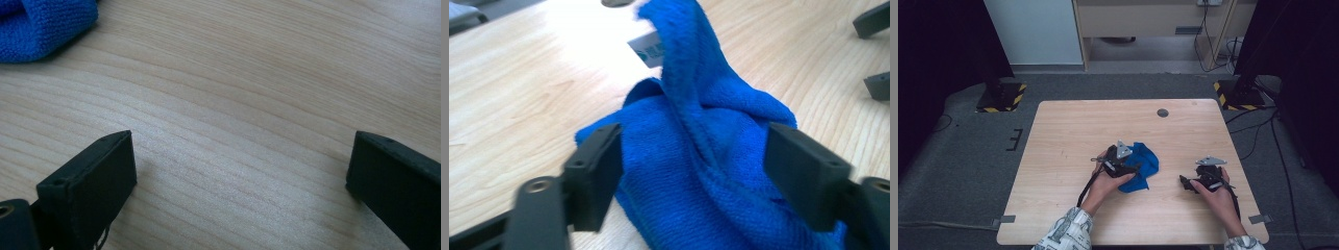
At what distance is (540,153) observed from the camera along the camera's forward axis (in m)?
0.170

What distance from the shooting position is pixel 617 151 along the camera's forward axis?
0.290 ft

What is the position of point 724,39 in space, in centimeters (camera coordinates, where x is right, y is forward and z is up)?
(6.1, 24.8, 9.4)

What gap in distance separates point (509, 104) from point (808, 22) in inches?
12.97

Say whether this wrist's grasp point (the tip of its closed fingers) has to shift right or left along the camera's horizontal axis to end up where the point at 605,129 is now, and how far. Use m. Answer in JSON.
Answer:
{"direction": "left", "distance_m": 0.036}

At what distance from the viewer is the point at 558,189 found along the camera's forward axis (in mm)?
62

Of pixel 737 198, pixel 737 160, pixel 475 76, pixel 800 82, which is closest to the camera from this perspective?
pixel 737 198

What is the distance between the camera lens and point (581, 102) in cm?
20.0

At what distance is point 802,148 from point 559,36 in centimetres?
28.5

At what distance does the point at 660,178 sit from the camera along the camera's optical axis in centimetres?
11.3

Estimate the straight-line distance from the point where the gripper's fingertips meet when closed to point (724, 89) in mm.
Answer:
44

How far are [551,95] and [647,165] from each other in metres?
0.142

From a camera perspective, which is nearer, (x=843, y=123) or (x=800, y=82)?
(x=843, y=123)

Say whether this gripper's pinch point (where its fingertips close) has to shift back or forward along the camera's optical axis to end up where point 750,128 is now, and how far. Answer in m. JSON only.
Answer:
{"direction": "forward", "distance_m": 0.033}

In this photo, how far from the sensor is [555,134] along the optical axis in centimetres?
18.1

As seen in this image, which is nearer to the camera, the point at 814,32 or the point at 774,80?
the point at 774,80

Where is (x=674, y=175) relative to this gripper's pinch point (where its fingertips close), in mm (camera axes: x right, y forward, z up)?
(-8, 1, -19)

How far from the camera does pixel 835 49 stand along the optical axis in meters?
0.230

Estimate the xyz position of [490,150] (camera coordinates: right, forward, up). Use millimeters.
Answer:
(-138, 174, -20)

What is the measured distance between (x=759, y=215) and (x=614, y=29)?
0.255 meters

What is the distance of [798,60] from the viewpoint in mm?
221

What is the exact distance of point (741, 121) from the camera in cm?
14.2

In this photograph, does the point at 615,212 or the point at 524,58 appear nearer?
the point at 615,212

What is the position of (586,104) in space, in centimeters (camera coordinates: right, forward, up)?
(-7.3, 19.8, 1.7)

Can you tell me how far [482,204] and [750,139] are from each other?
7.10 inches

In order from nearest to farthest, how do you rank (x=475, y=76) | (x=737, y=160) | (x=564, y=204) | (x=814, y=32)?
(x=564, y=204), (x=737, y=160), (x=475, y=76), (x=814, y=32)

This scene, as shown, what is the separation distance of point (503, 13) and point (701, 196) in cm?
192.6
